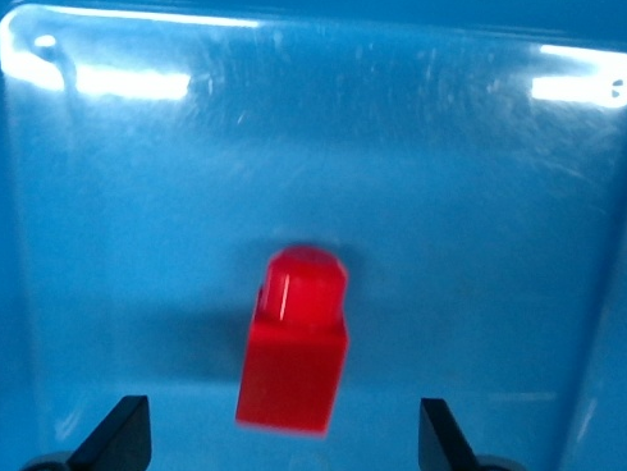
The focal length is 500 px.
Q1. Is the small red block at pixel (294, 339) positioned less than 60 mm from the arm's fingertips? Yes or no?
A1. yes

